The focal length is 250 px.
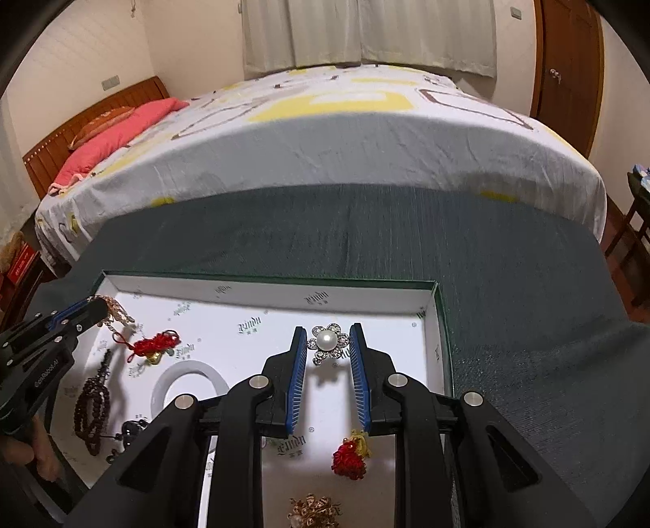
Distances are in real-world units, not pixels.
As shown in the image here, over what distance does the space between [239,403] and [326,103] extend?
410mm

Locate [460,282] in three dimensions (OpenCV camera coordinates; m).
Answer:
(0.111, 0.008, 0.189)

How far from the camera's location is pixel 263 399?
0.071m

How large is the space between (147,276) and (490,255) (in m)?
0.325

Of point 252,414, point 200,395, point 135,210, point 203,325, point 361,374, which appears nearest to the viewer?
point 252,414

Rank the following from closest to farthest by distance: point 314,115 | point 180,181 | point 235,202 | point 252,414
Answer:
point 252,414 < point 314,115 < point 235,202 < point 180,181

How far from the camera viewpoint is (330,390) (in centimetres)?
13.9

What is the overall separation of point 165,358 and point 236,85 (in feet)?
5.710

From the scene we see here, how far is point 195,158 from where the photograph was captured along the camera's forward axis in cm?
34.0

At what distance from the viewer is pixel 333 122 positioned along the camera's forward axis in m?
0.281

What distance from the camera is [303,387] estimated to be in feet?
0.467

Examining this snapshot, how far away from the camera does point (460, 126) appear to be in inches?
9.65

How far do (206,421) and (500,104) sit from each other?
204.9 centimetres

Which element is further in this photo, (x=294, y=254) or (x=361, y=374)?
(x=294, y=254)

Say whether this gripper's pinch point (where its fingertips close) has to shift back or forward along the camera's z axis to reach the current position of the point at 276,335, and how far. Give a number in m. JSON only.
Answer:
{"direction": "forward", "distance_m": 0.038}

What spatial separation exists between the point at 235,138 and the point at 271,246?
0.199m

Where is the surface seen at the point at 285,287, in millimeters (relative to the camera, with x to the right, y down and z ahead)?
(-28, 10, 163)

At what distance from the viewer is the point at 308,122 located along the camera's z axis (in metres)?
0.286

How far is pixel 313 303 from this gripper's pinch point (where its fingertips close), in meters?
0.046

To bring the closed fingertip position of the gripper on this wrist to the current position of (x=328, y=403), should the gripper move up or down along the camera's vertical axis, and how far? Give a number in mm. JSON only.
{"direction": "down", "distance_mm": 42}

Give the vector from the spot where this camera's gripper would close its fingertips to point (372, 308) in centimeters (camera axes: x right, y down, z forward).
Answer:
(2.8, -1.3, 3.5)

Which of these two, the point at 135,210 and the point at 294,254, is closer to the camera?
the point at 294,254

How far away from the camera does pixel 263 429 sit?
61mm

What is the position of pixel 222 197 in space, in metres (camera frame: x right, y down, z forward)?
(-0.159, -0.113, 0.338)

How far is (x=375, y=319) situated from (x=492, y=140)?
287mm

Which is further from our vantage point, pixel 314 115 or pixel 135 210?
pixel 135 210

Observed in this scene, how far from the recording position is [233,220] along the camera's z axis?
29.3cm
